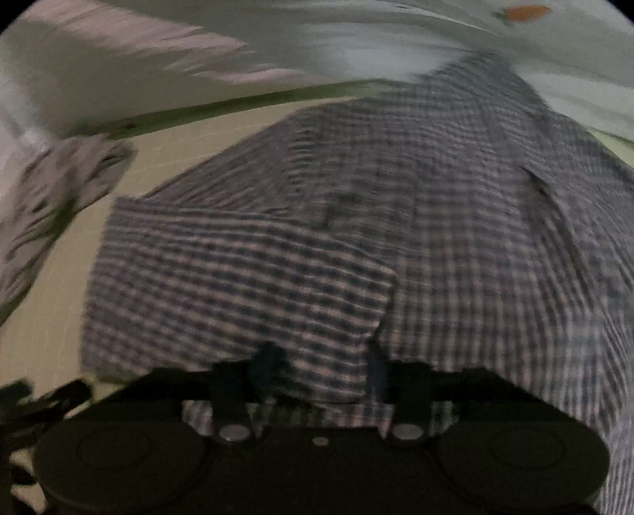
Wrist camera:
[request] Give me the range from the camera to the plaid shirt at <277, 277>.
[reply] Approx. 6.9 inches
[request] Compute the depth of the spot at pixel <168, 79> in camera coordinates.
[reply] Approx. 11.9 inches
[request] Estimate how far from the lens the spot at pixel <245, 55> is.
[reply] Approx. 10.9 inches
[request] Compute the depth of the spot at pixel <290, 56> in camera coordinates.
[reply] Approx. 11.0 inches
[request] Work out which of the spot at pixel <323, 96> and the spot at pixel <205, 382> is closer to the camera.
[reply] The spot at pixel <205, 382>
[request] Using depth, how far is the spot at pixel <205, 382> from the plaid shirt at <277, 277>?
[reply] Approx. 4.0 inches
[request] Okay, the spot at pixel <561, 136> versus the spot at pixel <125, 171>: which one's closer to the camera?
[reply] The spot at pixel <561, 136>
